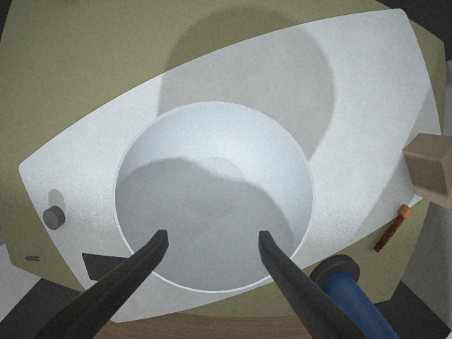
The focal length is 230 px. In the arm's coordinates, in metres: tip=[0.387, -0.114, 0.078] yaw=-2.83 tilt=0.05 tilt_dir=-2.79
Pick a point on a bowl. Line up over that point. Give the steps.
Bowl: pixel (213, 193)
Where the gripper would land: (214, 183)
Gap right in the image ≈ -0.001 m
Gap up in the image ≈ -0.013 m
Image right, in the arm's axes = (cos(yaw), sin(yaw)) = (cos(-2.83), sin(-2.83)) = (-0.952, -0.307)
Image up, in the arm's axes = (-sin(yaw), cos(yaw)) = (0.307, -0.952)
Move = gap right · image right + gap up · image up = -0.001 · (-0.952, -0.307) + (-0.013) · (0.307, -0.952) = (-0.003, 0.013) m
New position = tip + move = (0.387, -0.114) + (-0.003, 0.013) = (0.384, -0.101) m
Distance to move = √((-0.003)² + 0.013²) = 0.013 m
Lined up already (within 0.02 m)? 0.013 < 0.02, so yes
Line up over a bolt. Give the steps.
Bolt: pixel (393, 227)
Where the gripper would land: (214, 183)
Gap right in the image ≈ 0.283 m
Gap up in the image ≈ -0.080 m
Image right, in the arm's axes = (cos(yaw), sin(yaw)) = (cos(-2.83), sin(-2.83)) = (-0.952, -0.307)
Image up, in the arm's axes = (-sin(yaw), cos(yaw)) = (0.307, -0.952)
Move = gap right · image right + gap up · image up = 0.283 · (-0.952, -0.307) + (-0.080) · (0.307, -0.952) = (-0.294, -0.011) m
New position = tip + move = (0.387, -0.114) + (-0.294, -0.011) = (0.093, -0.125) m
Distance to move = √((-0.294)² + (-0.011)²) = 0.294 m
Lined up already (within 0.02 m)? 0.294 ≥ 0.02, so no
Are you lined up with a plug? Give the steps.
Plug: pixel (33, 258)
Where the gripper would land: (214, 183)
Gap right in the image ≈ -0.332 m
Gap up in the image ≈ -0.143 m
Image right, in the arm's axes = (cos(yaw), sin(yaw)) = (cos(-2.83), sin(-2.83)) = (-0.952, -0.307)
Image up, in the arm's axes = (-sin(yaw), cos(yaw)) = (0.307, -0.952)
Move = gap right · image right + gap up · image up = -0.332 · (-0.952, -0.307) + (-0.143) · (0.307, -0.952) = (0.272, 0.238) m
New position = tip + move = (0.387, -0.114) + (0.272, 0.238) = (0.659, 0.124) m
Distance to move = √(0.272² + 0.238²) = 0.361 m
Lined up (within 0.02 m)? 0.361 ≥ 0.02, so no
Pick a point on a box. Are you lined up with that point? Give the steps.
Box: pixel (431, 167)
Where the gripper would land: (214, 183)
Gap right in the image ≈ 0.299 m
Gap up in the image ≈ 0.028 m
Image right, in the arm's axes = (cos(yaw), sin(yaw)) = (cos(-2.83), sin(-2.83)) = (-0.952, -0.307)
Image up, in the arm's axes = (-sin(yaw), cos(yaw)) = (0.307, -0.952)
Move = gap right · image right + gap up · image up = 0.299 · (-0.952, -0.307) + 0.028 · (0.307, -0.952) = (-0.276, -0.118) m
New position = tip + move = (0.387, -0.114) + (-0.276, -0.118) = (0.111, -0.232) m
Distance to move = √((-0.276)² + (-0.118)²) = 0.300 m
Lined up (within 0.02 m)? 0.300 ≥ 0.02, so no
